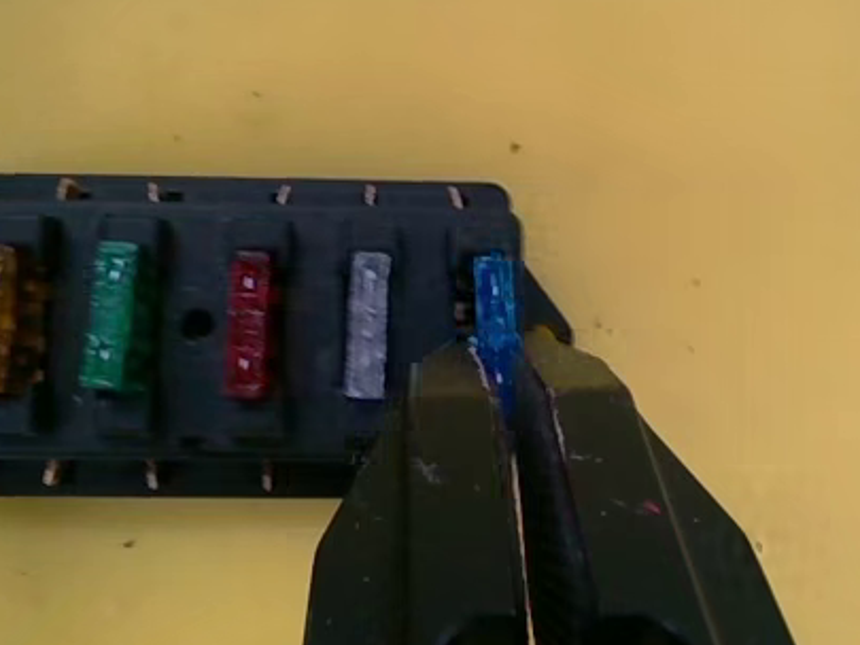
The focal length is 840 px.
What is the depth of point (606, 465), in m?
0.07
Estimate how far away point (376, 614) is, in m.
0.06
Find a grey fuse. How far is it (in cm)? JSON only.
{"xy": [368, 295], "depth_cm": 11.9}
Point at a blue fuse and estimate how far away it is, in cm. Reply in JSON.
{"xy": [495, 279], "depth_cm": 11.5}
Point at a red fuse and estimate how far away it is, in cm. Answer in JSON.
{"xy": [249, 349], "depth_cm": 11.4}
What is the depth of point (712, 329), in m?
0.14
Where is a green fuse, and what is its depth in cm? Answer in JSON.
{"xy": [117, 346], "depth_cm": 11.2}
